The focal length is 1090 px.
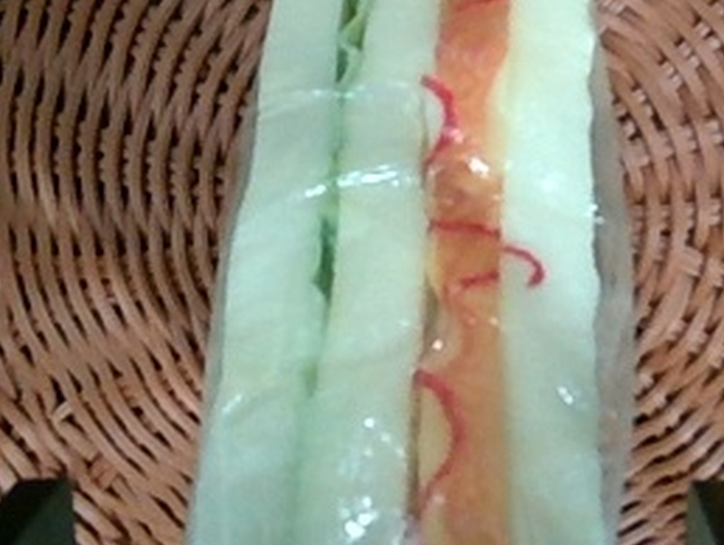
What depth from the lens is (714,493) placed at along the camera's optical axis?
14.0 centimetres

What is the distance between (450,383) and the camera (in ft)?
0.437

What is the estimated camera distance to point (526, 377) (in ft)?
0.440

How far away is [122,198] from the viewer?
22.9cm

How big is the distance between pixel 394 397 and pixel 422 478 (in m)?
0.010

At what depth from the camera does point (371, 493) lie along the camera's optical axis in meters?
0.129

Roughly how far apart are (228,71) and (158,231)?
0.037 meters

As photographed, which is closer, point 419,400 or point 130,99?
point 419,400

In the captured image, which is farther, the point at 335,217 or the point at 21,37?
the point at 21,37

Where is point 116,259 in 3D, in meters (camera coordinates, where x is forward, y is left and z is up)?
(0.233, 0.050, 0.003)

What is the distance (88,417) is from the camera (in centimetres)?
24.4

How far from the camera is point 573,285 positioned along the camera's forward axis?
141 millimetres

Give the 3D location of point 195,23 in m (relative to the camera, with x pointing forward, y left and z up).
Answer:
(0.215, 0.033, 0.049)

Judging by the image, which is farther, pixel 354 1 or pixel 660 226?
pixel 660 226

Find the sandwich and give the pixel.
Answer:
(422,307)

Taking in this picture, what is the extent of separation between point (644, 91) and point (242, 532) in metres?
0.122

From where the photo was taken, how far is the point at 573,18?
157 mm

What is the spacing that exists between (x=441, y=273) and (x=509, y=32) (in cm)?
4.0
